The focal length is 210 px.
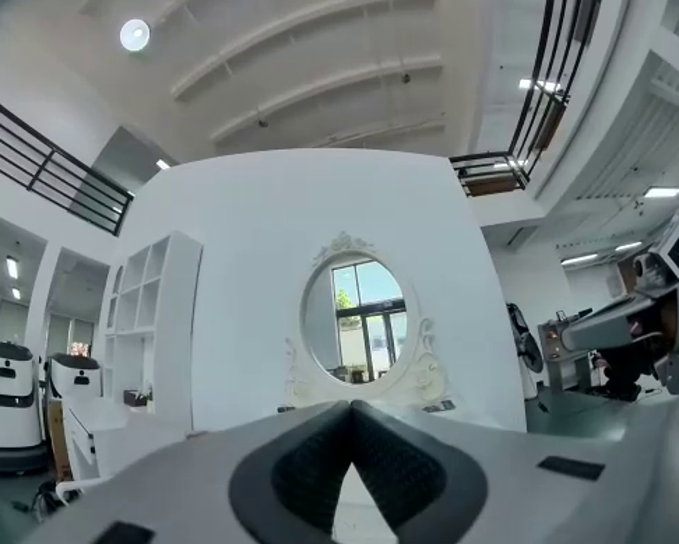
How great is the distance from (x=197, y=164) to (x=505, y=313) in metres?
2.871

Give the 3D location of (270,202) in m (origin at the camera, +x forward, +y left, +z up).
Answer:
(1.297, 0.439, 0.449)

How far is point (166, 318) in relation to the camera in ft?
3.301

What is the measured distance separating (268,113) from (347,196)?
4595mm

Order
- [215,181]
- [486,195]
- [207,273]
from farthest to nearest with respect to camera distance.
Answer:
[486,195], [215,181], [207,273]

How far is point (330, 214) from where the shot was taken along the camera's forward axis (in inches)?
43.59

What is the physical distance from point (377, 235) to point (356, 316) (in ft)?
1.280

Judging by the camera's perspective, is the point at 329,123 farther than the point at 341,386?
Yes

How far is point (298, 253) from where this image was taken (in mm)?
1073

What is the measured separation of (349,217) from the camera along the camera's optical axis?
106.3 centimetres

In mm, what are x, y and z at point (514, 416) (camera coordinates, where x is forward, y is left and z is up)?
(536, -660, -529)

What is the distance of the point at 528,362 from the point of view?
1.480m

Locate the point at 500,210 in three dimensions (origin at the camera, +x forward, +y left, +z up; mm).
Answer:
(2489, -2250, 917)

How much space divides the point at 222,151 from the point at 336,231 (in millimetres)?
5491

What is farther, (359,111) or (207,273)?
(359,111)

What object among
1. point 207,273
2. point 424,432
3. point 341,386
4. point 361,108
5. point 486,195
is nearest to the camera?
point 424,432

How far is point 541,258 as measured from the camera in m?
2.960

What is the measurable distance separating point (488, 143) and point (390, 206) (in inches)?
179.99

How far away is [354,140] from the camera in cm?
488.6

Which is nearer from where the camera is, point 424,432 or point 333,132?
point 424,432

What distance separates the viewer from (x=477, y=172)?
10.059 ft

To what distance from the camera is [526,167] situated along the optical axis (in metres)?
2.523

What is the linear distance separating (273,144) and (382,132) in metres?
2.673
